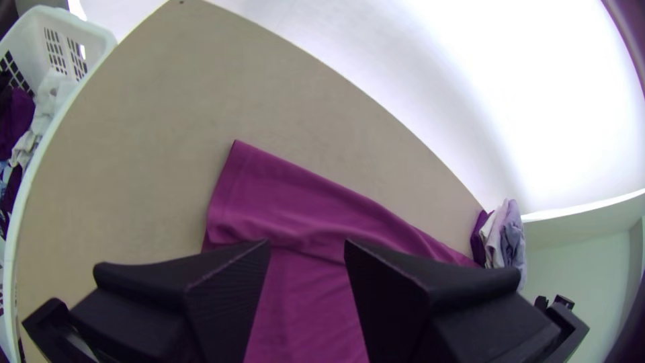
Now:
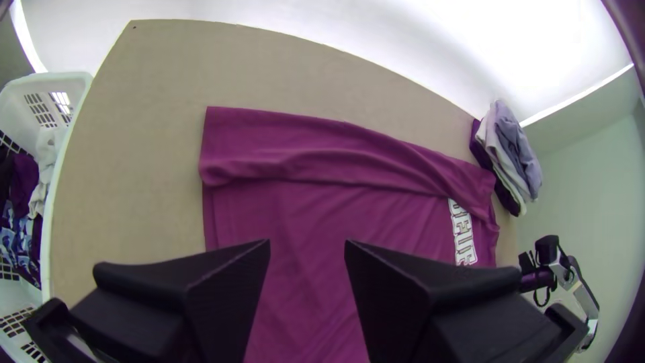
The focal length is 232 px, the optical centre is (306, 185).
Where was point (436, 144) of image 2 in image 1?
[442, 233]
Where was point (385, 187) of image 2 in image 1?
hidden
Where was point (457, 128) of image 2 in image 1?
[464, 217]
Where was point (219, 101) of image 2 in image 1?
[248, 133]
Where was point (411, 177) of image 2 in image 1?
hidden
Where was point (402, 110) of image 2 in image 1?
[424, 193]
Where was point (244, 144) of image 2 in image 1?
[264, 201]
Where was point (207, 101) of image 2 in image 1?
[235, 129]
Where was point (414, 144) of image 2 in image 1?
[424, 233]
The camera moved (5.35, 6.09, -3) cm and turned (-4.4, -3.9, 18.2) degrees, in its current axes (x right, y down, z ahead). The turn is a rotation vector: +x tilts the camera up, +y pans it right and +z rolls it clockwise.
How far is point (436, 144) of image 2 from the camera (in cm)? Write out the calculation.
Same point in image 1: (442, 233)
Lens distortion: too large to triangulate
Depth by eye ≈ 45.5 cm
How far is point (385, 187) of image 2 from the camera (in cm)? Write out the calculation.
Same point in image 1: hidden, so can't triangulate
Depth by eye ≈ 35.3 cm
